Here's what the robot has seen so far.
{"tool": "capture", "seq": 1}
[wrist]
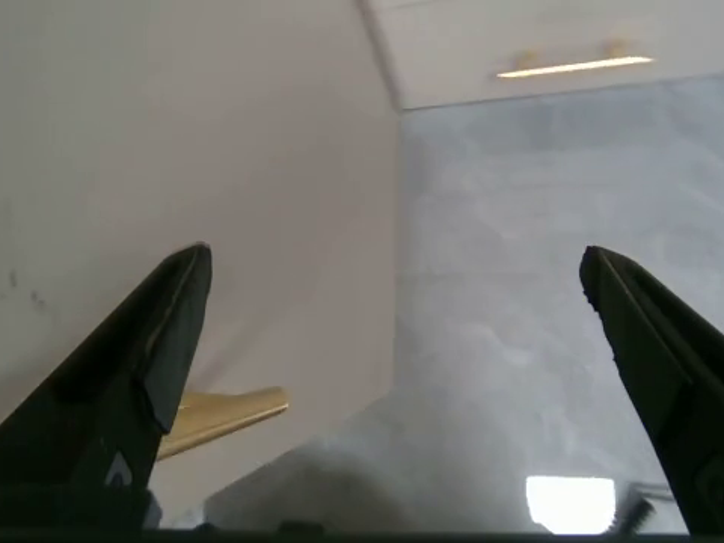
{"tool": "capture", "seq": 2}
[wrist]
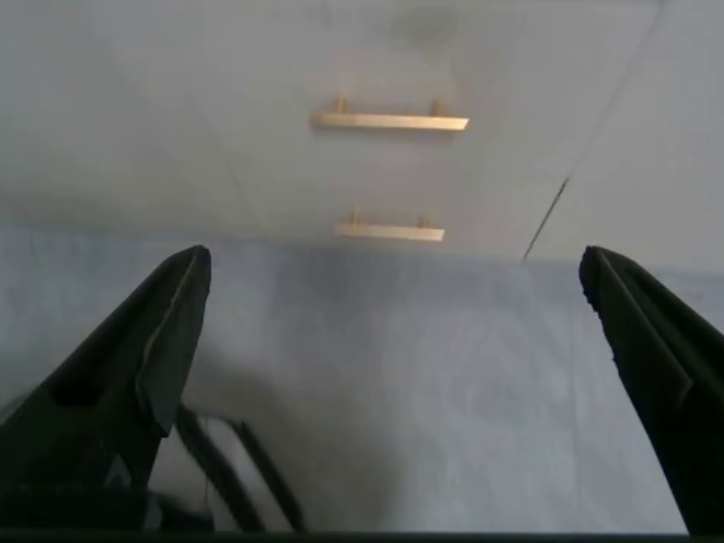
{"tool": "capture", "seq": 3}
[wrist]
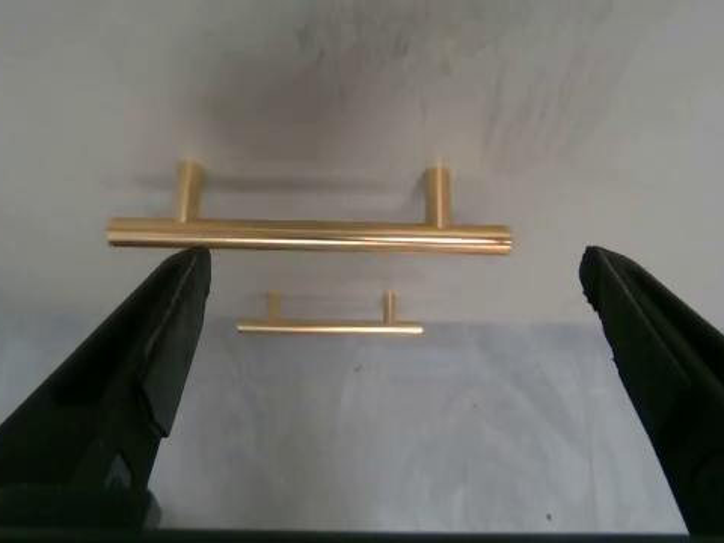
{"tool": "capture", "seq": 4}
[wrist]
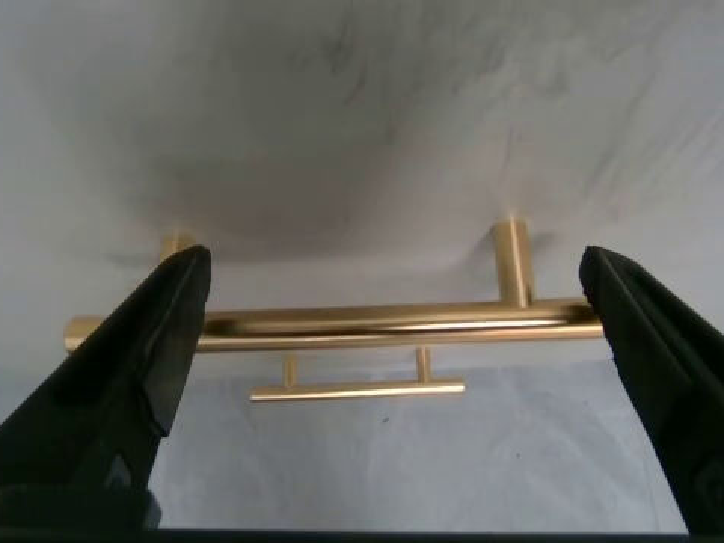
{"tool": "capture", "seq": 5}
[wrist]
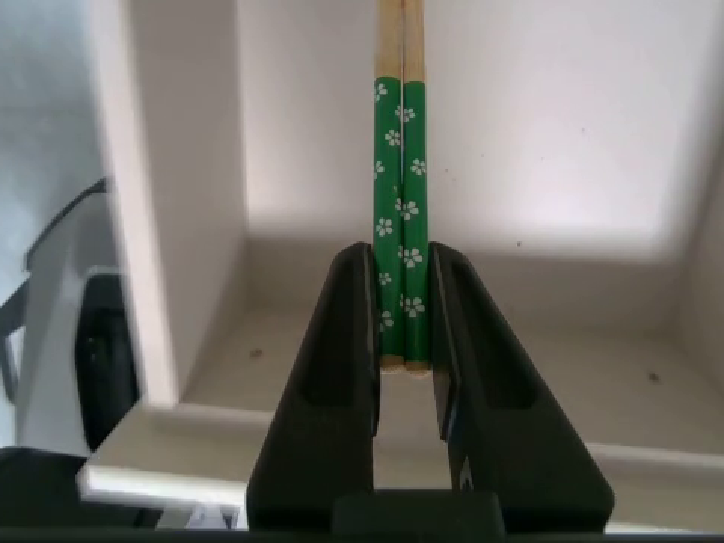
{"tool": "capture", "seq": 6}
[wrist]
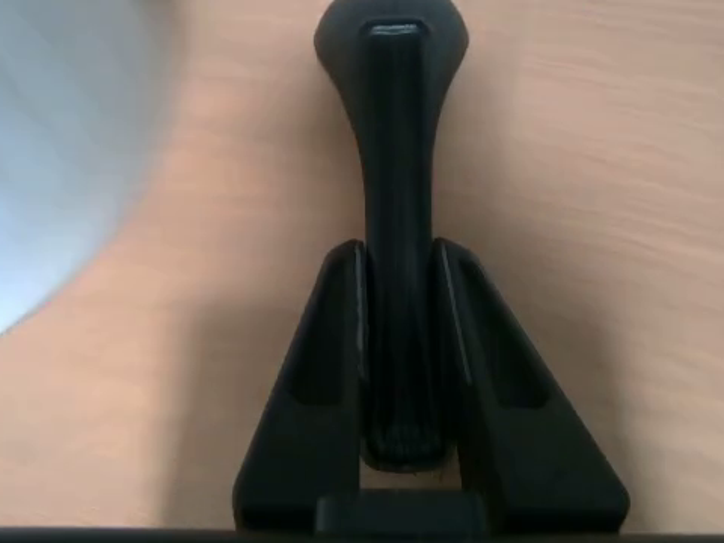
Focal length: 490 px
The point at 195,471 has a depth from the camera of 12.4 cm.
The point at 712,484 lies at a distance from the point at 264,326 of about 12.1 cm.
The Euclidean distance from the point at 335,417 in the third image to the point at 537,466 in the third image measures 24.5 cm.
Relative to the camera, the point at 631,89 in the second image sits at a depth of 41.2 cm.
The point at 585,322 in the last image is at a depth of 14.2 cm.
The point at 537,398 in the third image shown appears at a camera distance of 60.4 cm.
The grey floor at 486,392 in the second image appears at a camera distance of 77.1 cm.
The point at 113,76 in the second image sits 46.4 cm from the camera.
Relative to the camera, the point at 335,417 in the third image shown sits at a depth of 57.8 cm.
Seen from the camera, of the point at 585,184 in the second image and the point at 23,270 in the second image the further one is the point at 23,270 in the second image.
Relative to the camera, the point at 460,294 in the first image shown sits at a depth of 76.5 cm.
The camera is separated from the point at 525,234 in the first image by 76.3 cm.
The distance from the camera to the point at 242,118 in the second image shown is 49.3 cm.
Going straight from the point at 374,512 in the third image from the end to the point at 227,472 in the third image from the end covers 15.8 cm.
